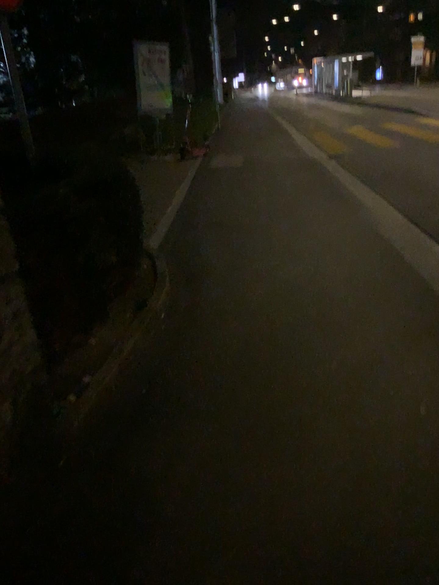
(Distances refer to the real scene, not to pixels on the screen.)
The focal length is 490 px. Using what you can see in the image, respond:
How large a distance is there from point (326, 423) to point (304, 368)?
47 cm

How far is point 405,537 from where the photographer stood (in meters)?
1.62

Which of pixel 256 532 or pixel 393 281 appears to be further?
pixel 393 281

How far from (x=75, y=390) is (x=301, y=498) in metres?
1.18

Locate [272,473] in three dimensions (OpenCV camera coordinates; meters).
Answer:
(0.21, 0.74, 1.91)

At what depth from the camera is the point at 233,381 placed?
2521 mm

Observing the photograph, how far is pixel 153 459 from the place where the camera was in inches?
79.0

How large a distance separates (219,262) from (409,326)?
5.61ft

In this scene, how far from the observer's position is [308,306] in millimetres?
3332

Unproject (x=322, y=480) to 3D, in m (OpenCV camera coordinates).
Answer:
(0.40, 0.75, 1.87)

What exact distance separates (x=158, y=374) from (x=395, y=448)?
1.23 metres

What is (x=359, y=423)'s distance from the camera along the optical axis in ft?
7.13

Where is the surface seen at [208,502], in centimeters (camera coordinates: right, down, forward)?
(-4, 80, 179)

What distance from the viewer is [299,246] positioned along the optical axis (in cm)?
448

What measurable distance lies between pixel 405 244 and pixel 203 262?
1891 millimetres

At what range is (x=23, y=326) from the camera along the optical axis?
173cm

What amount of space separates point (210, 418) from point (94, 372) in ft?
2.24

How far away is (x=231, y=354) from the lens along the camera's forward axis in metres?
2.78

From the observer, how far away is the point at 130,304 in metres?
3.22
